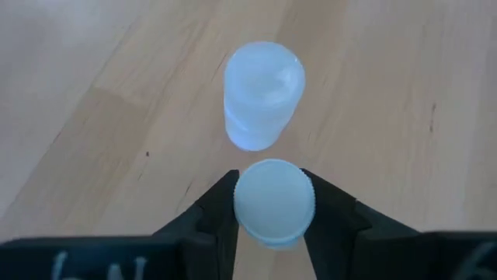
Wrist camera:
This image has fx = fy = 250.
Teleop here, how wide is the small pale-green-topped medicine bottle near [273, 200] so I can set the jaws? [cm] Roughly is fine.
3 cm.
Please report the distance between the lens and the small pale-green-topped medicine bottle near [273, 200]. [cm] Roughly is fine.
8 cm.
